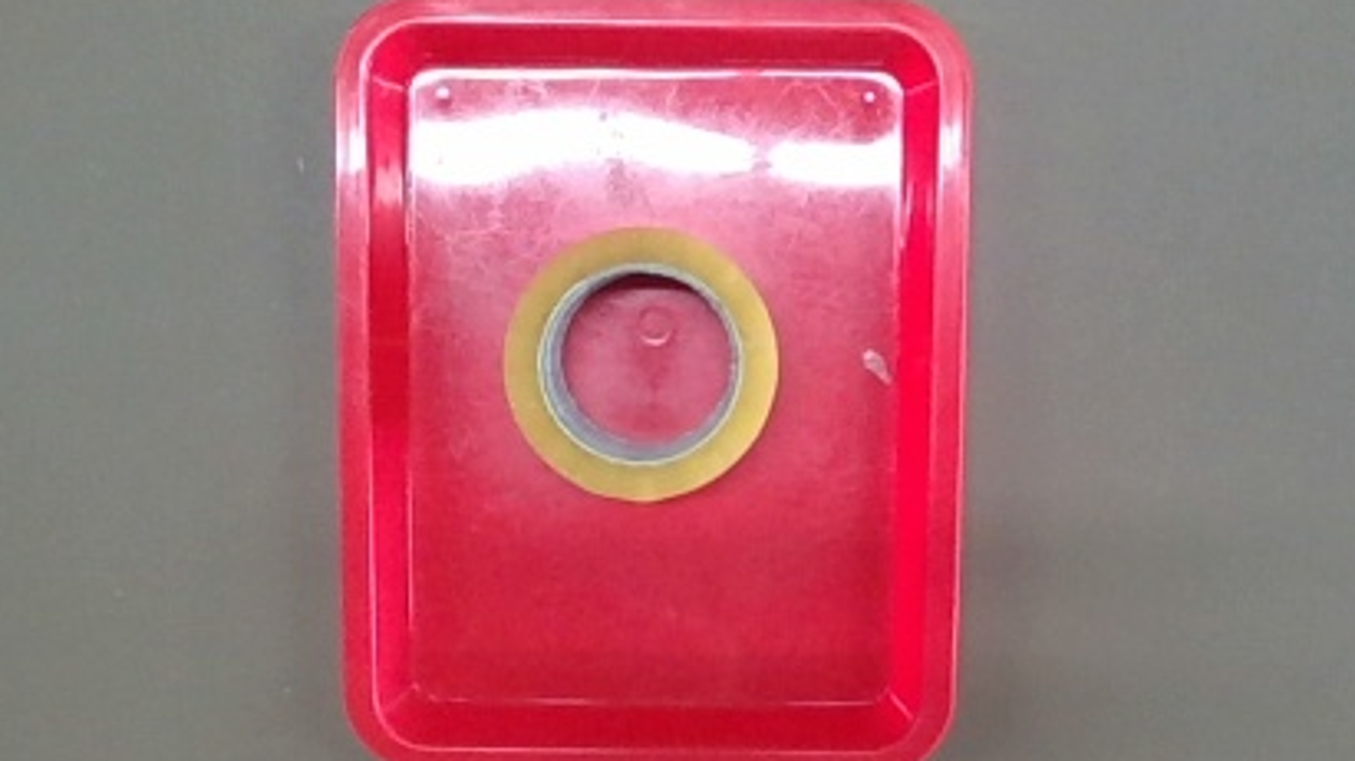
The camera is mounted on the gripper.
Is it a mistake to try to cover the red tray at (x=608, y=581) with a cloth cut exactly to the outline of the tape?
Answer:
yes
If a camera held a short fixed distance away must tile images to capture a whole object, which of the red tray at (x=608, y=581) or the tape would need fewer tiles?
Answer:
the tape
